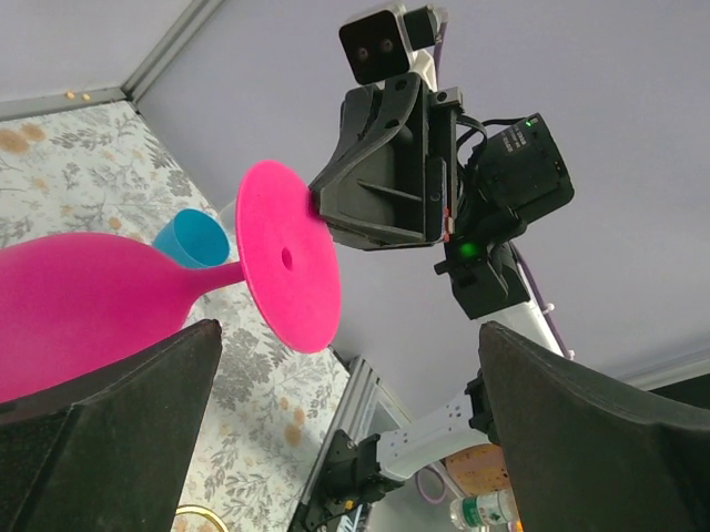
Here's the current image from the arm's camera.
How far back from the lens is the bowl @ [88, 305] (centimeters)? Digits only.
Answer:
17.1
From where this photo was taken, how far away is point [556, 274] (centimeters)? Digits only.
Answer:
80.8
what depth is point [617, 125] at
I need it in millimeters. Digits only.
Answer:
668
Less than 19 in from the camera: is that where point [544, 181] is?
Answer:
Yes.
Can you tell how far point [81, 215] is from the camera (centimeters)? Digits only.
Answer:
61.9
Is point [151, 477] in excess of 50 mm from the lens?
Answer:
Yes.
